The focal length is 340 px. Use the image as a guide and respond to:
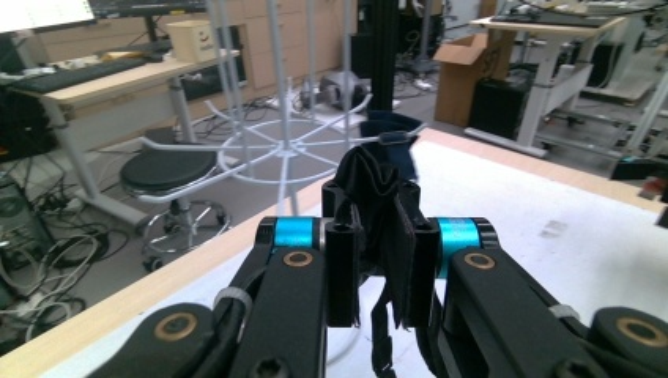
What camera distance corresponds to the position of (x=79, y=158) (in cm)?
150.8

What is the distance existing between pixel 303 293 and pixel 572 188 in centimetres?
64.8

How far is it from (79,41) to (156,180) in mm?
1470

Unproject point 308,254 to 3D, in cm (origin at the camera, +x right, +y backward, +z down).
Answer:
(-0.6, -7.3, 1.4)

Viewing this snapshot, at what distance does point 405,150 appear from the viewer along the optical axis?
252 millimetres

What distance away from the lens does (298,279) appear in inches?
2.56

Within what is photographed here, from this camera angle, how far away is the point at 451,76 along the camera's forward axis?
7.275 feet

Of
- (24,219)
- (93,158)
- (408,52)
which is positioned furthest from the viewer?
(408,52)

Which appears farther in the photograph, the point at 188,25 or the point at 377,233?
the point at 188,25

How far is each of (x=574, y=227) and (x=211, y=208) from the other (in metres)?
1.34

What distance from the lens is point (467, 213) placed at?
517mm

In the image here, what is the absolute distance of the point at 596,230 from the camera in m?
0.48

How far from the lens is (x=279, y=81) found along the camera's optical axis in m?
0.23

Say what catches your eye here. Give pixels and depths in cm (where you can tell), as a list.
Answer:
- wire rack (292, 145)
- dark cloth (378, 229): 10.6 cm

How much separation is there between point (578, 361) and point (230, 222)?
1578mm

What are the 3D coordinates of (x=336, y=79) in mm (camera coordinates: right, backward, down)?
(14, -2489, -796)

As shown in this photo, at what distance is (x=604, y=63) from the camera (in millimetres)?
2577

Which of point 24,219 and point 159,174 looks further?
point 24,219
